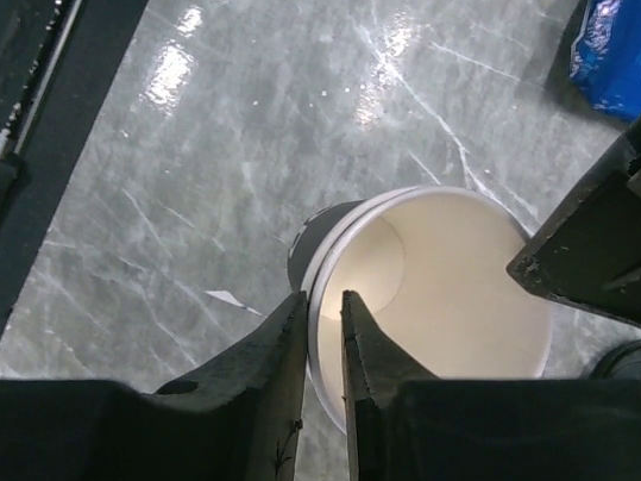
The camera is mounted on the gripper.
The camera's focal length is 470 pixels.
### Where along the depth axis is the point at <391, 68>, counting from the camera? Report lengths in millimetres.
The camera is 307 millimetres from the point at <391, 68>.

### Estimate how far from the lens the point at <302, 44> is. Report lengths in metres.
It's about 0.298 metres away.

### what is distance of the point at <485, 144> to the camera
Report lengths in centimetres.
Its depth is about 32.3 centimetres.

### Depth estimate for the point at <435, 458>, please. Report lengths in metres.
That's 0.030 metres.

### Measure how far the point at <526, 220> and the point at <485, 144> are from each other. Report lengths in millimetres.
I'd say 64 millimetres.

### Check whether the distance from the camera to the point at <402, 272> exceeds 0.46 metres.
no

